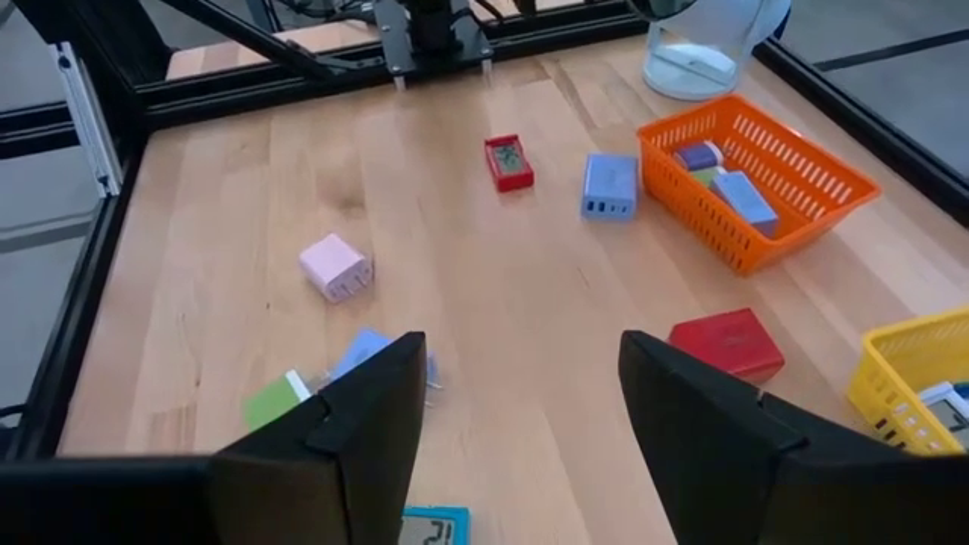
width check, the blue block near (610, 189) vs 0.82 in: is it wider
Yes.
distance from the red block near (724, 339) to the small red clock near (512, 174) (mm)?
About 230 mm.
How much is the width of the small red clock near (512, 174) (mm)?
About 36 mm.
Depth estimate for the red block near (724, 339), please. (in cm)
About 32.4 cm.
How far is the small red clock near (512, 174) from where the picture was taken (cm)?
About 45.6 cm.
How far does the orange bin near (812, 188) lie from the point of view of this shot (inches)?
About 15.8 in.
